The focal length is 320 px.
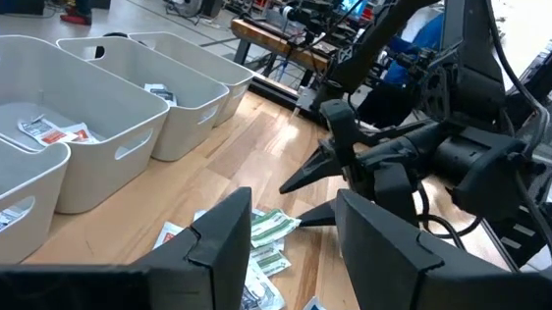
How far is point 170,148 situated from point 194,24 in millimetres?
4090

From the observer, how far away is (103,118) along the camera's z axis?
37.7 centimetres

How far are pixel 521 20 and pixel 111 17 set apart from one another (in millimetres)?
3843

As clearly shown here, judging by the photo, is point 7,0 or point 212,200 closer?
point 212,200

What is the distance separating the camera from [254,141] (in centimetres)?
54.6

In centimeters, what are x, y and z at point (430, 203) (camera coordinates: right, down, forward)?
(30.1, 9.5, 62.7)

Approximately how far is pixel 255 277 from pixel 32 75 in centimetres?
34.8

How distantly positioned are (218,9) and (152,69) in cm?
398.2

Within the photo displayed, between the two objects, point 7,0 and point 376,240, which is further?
point 7,0

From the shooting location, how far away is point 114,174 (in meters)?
0.295

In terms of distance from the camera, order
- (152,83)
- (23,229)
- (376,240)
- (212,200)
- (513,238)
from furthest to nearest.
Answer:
1. (513,238)
2. (152,83)
3. (212,200)
4. (23,229)
5. (376,240)

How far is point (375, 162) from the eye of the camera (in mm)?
343

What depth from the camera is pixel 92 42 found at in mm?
433

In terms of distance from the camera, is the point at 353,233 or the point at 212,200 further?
the point at 212,200

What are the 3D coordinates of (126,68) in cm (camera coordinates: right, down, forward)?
(-23.7, -13.7, 49.2)

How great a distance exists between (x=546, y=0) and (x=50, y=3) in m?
4.491

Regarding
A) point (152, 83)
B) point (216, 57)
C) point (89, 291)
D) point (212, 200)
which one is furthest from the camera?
point (216, 57)

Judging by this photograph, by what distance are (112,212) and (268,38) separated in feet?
3.753

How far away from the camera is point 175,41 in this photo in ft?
1.952

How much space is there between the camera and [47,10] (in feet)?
9.743

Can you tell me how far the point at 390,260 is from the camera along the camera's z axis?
0.070m

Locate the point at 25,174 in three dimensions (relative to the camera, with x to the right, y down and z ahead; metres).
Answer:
(-0.196, 0.015, 0.240)

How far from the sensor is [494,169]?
28.0 cm
